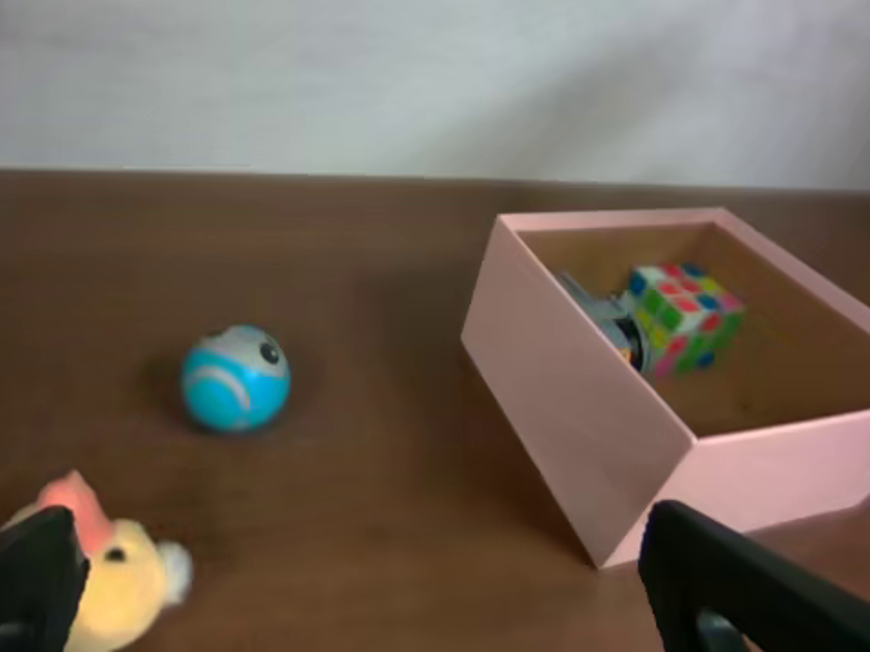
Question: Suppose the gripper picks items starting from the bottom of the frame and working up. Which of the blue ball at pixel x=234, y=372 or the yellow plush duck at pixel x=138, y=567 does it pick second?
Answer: the blue ball

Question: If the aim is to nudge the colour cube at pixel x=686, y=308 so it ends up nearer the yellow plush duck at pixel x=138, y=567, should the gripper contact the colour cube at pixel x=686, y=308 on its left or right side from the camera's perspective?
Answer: right

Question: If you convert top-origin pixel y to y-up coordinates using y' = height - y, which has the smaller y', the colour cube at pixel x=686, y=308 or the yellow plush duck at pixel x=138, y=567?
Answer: the yellow plush duck

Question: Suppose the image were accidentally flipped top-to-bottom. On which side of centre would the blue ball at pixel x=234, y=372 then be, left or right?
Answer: left

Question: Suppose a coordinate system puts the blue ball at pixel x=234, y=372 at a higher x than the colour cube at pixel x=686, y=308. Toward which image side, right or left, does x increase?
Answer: left

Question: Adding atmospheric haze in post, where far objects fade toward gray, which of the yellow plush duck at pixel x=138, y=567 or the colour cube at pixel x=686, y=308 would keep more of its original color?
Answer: the yellow plush duck

